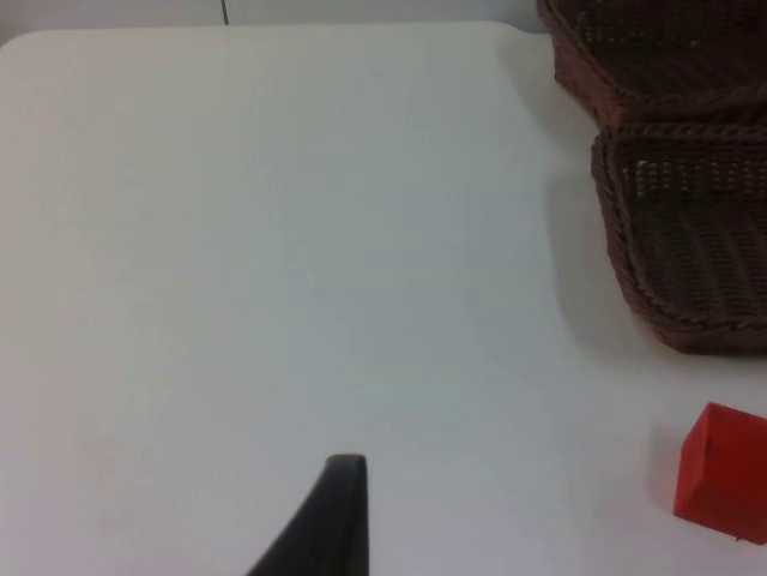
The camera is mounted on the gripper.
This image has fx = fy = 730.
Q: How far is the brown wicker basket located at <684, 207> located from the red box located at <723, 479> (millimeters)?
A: 242 mm.
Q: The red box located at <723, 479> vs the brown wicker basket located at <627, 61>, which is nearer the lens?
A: The red box.
